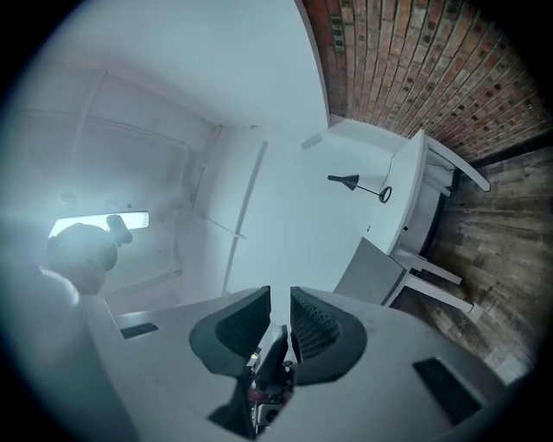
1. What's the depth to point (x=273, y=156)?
1.33 meters, roughly.
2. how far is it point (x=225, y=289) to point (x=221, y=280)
About 0.16 meters.
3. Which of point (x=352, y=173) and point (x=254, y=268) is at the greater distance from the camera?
Point (x=254, y=268) is the more distant one.
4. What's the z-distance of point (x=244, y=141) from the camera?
About 1.39 meters from the camera.
